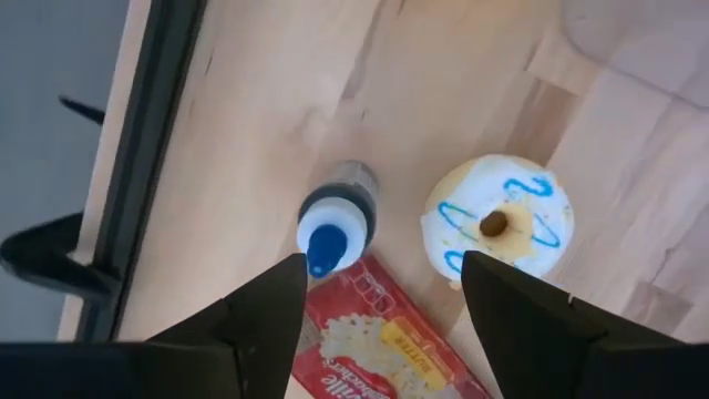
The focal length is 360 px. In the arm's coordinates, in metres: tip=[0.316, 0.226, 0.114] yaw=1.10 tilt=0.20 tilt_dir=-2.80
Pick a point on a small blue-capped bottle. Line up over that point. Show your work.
Small blue-capped bottle: at (332, 227)
Spot straight below the gripper: (402, 192)
Gap right in the image ≈ -0.022 m
Gap up in the image ≈ 0.004 m
Image right, in the arm's axes = (cos(yaw), sin(yaw)) = (cos(1.10), sin(1.10)) = (0.454, 0.891)
Image up, in the arm's axes = (-sin(yaw), cos(yaw)) = (-0.891, 0.454)
Move = gap right * image right + gap up * image up = -0.022 * (0.454, 0.891) + 0.004 * (-0.891, 0.454) = (-0.014, -0.018) m
Target = tip + move = (0.316, 0.226) + (-0.014, -0.018) = (0.302, 0.208) m
Distance to move = sqrt((-0.014)^2 + (-0.018)^2) = 0.023 m
Lined up before the move (within 0.02 m)? 0.023 >= 0.02, so no
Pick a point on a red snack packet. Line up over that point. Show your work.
Red snack packet: at (388, 349)
Spot straight below the gripper: (402, 192)
Gap right in the image ≈ -0.006 m
Gap up in the image ≈ -0.107 m
Image right, in the arm's axes = (cos(yaw), sin(yaw)) = (cos(1.10), sin(1.10)) = (0.454, 0.891)
Image up, in the arm's axes = (-sin(yaw), cos(yaw)) = (-0.891, 0.454)
Move = gap right * image right + gap up * image up = -0.006 * (0.454, 0.891) + (-0.107) * (-0.891, 0.454) = (0.093, -0.054) m
Target = tip + move = (0.316, 0.226) + (0.093, -0.054) = (0.409, 0.172) m
Distance to move = sqrt(0.093^2 + (-0.054)^2) = 0.108 m
Lined up before the move (within 0.02 m)? 0.108 >= 0.02, so no
